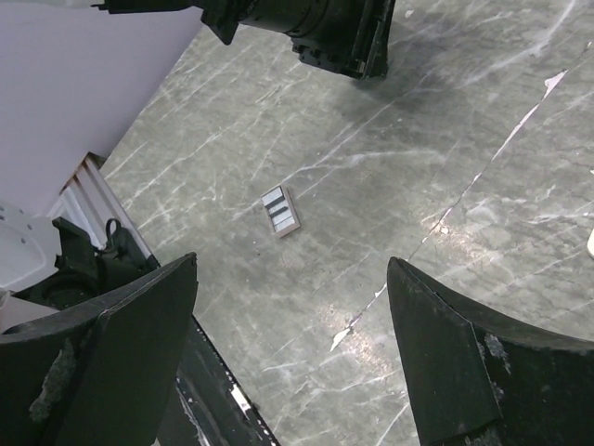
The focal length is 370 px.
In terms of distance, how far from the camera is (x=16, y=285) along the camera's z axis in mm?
346

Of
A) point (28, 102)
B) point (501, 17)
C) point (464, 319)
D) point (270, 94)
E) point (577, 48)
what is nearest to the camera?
point (464, 319)

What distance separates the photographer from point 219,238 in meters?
0.454

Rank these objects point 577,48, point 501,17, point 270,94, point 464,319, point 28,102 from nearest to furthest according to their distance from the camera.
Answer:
point 464,319
point 577,48
point 501,17
point 270,94
point 28,102

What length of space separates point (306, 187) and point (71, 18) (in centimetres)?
43.3

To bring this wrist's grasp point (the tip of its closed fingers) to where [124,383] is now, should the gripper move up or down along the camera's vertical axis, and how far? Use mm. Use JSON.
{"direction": "down", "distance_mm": 22}

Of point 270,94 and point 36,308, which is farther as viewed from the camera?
point 270,94

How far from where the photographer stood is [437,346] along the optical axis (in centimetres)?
9.3

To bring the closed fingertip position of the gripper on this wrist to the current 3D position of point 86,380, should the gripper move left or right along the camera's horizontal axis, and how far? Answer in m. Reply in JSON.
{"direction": "left", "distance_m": 0.040}

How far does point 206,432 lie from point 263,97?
0.405m

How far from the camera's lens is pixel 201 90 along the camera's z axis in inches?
21.69

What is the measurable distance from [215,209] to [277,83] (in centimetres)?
18.4

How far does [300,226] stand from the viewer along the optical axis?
402 millimetres

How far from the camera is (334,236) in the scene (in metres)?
0.380

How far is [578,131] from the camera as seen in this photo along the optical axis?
0.301 meters

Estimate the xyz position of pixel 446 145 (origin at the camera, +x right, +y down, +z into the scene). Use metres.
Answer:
(0.138, -0.073, 0.350)

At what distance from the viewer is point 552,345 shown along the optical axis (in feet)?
0.200

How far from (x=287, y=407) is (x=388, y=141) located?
0.285 metres

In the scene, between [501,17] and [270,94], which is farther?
[270,94]

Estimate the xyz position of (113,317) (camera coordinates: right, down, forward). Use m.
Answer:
(-0.045, 0.023, 0.086)

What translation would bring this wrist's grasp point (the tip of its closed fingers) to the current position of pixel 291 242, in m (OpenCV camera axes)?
(-0.008, 0.005, 0.254)

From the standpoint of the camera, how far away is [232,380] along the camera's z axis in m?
0.390

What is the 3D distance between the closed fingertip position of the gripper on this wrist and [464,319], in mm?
78

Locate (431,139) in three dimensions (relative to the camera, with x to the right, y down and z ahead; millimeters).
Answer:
(126, -80, 359)

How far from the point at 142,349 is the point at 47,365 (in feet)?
0.124

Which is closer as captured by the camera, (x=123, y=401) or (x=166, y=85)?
(x=123, y=401)

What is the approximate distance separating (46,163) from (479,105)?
2.163ft
